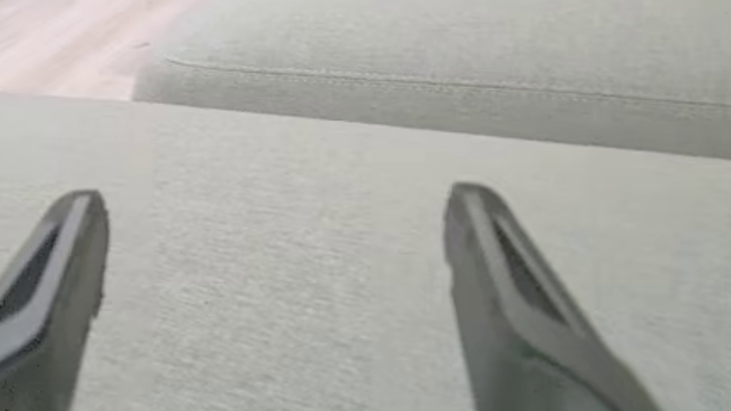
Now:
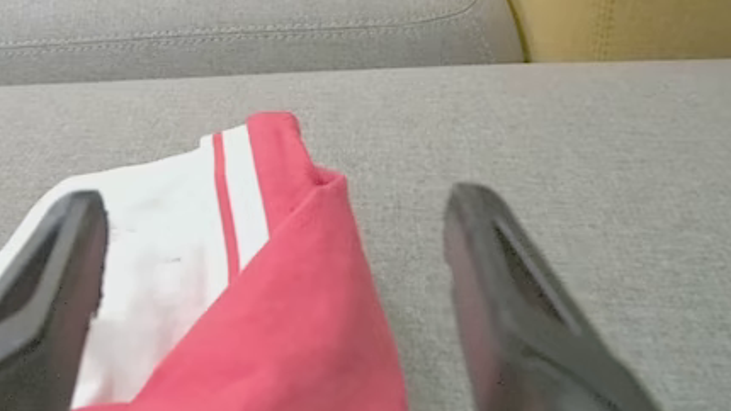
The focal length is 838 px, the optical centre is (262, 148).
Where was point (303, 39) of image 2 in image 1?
[645, 110]
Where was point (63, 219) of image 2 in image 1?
on the gripper
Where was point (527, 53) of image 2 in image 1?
out of view
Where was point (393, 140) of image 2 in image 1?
out of view
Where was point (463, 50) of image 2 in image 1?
out of view
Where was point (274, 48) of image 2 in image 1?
[610, 115]
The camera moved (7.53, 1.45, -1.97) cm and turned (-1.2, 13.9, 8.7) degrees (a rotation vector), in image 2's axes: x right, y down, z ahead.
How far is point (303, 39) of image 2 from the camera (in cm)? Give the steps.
In image 1: (645, 110)
Lens distortion: small
Corrected for the turn = (645, 110) rotated by (1.2, -13.9, -8.7) degrees = (410, 57)
Disparity in x = 410 − 303 = 107 px
Pixels from centre = 410 − 262 = 148 px
Depth = (focal length × move right − pixels from centre × move ahead) / disparity = (838 × 7.53 − 148 × (-1.97)) / 107 = (6310.14 − (-291.56)) / 107 = 6601.7 / 107 = 61.7 cm
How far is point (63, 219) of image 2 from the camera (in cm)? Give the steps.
In image 1: it moves with the camera, so can't triangulate
Depth ≈ 10.1 cm
